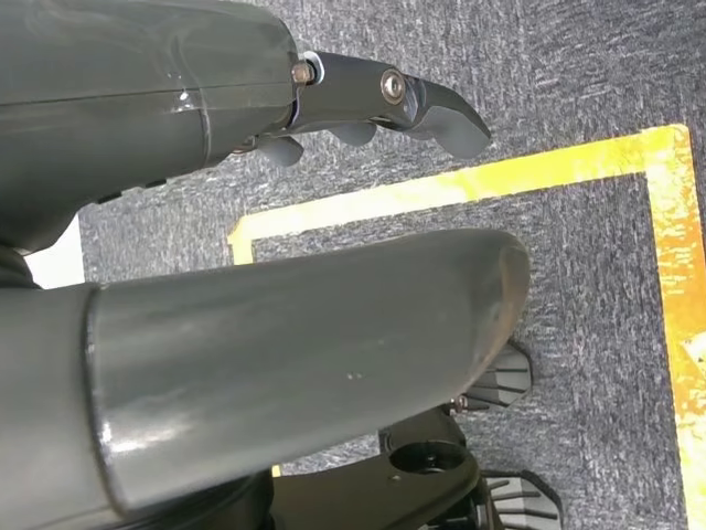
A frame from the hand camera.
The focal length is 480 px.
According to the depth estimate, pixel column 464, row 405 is 70.4 cm from the camera.
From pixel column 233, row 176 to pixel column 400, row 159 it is 36.9 cm.
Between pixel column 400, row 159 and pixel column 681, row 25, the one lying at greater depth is pixel column 400, row 159.
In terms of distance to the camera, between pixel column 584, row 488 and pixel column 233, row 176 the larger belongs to pixel column 233, row 176.
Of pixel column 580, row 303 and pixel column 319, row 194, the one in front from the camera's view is pixel column 580, row 303.
